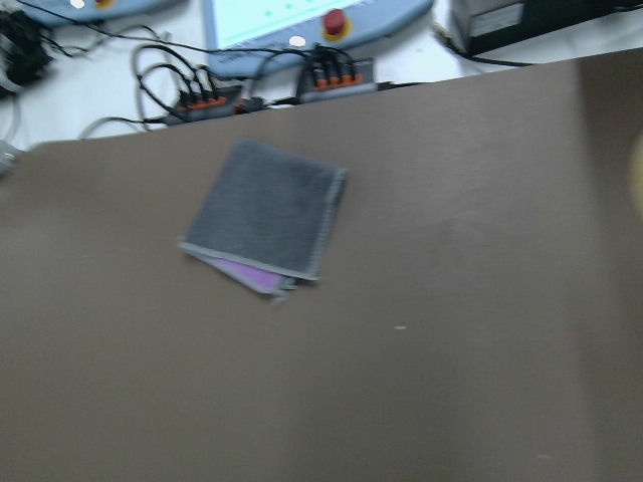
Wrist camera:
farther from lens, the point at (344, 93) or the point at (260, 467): the point at (344, 93)
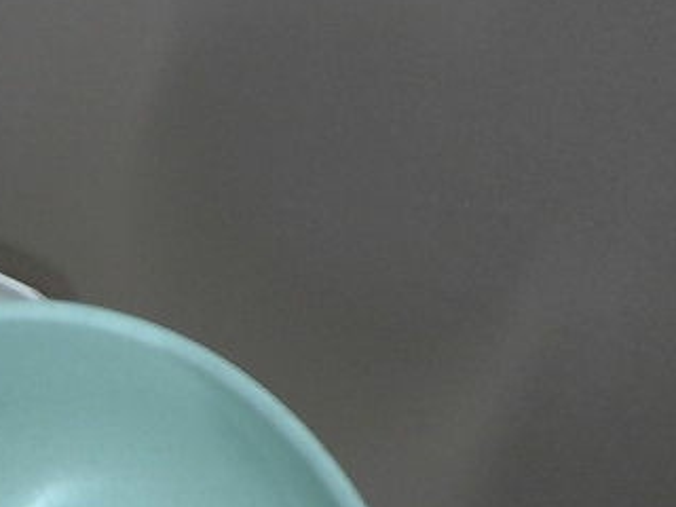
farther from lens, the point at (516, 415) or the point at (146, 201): the point at (146, 201)
